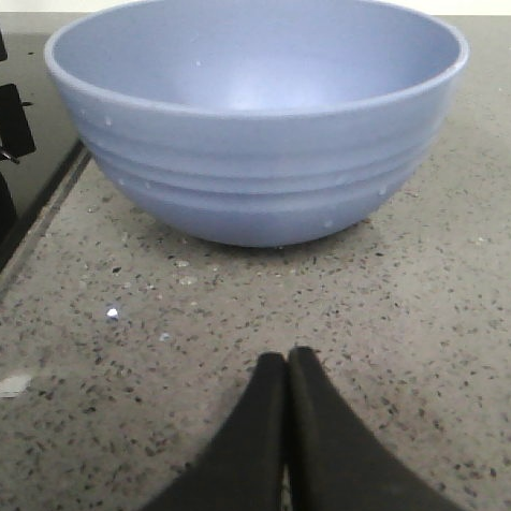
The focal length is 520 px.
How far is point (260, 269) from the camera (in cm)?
20.2
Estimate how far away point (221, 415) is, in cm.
15.0
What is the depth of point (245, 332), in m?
0.175
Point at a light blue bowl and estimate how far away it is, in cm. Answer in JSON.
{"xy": [258, 129], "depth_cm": 13.9}
